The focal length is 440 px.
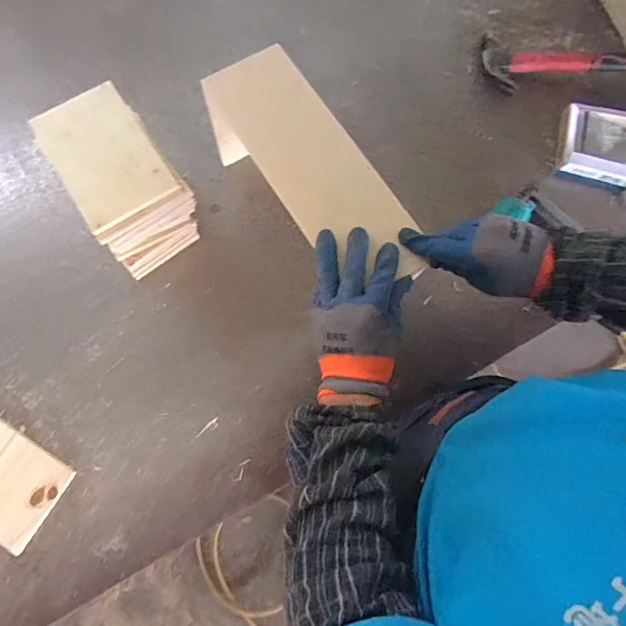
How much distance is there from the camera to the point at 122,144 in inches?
20.73

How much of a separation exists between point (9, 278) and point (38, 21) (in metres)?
0.490

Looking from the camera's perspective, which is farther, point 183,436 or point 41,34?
point 41,34

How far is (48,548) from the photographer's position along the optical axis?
59.2cm

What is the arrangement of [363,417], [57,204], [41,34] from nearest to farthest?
[363,417], [57,204], [41,34]

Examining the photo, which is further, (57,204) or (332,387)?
(57,204)

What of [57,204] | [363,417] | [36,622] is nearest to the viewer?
[363,417]

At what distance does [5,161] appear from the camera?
28.05 inches

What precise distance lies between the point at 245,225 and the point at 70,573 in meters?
0.534

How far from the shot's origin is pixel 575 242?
1.472 feet

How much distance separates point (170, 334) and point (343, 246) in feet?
1.024

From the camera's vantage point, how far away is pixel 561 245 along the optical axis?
448 millimetres

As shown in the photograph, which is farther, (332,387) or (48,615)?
(48,615)

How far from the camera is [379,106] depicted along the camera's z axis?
2.550ft

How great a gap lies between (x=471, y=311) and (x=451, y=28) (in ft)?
1.790

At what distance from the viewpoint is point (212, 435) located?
635 millimetres

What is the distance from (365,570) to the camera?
0.357 meters

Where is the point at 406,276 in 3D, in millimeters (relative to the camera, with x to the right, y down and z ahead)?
(104, -42, 499)

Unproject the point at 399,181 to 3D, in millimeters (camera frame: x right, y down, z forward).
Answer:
(148, -226, 750)

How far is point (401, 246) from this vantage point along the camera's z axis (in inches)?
19.46

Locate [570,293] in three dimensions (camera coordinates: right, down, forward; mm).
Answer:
(251, -20, 443)

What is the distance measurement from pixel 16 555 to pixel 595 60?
1180mm

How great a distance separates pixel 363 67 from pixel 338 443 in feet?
2.064
